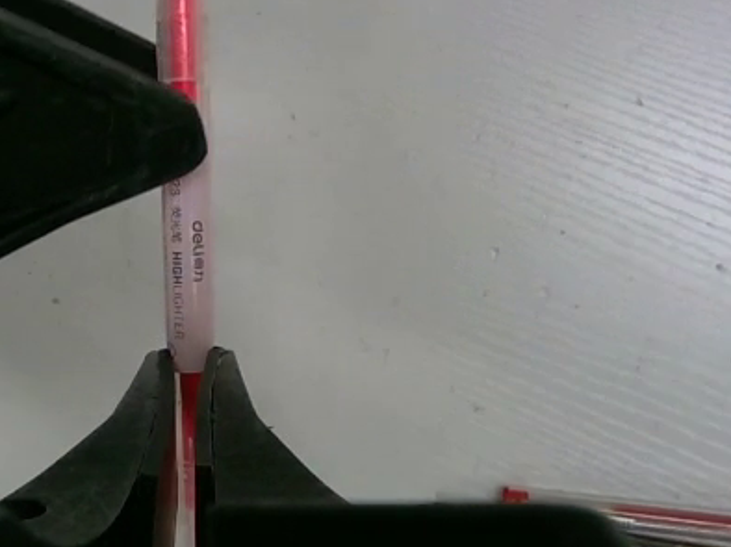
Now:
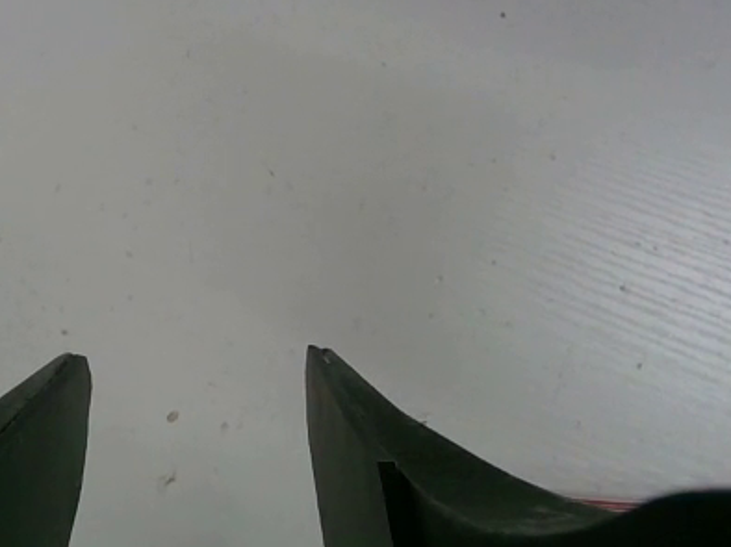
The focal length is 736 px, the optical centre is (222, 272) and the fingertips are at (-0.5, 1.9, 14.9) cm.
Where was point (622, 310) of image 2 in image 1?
[720, 292]
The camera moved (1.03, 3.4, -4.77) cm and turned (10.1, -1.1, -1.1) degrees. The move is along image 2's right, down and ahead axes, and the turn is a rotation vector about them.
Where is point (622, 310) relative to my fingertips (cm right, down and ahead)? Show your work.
Match in image 1: (720, 292)
Lens distortion: small
Corrected for the turn = (720, 292) rotated by (-10.1, 1.1, 1.1) degrees = (750, 435)
Disparity in x = 750 - 622 = 128 px
Pixels from centre = 750 - 222 = 528 px
Depth = (focal length * move right - pixels from centre * move ahead) / disparity = (736 * 1.03 - 528 * (-4.77)) / 128 = (758.08 - (-2518.56)) / 128 = 3276.64 / 128 = 25.6 cm
Right of the camera: about 14.1 cm
Down from the camera: about 1.3 cm
Offset = (right, down, depth) - fingertips = (14.1, 1.3, 25.6) - (-0.5, 1.9, 14.9) = (14.6, -0.6, 10.7) cm
Between the fingers? no
